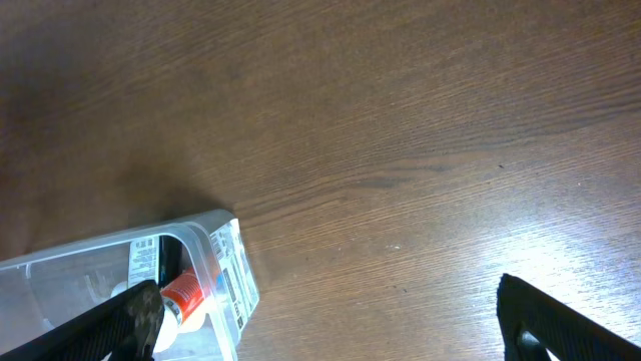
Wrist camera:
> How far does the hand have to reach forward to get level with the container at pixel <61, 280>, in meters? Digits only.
0.228
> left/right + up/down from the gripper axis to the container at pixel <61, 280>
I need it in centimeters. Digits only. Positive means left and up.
(31.0, -20.1)
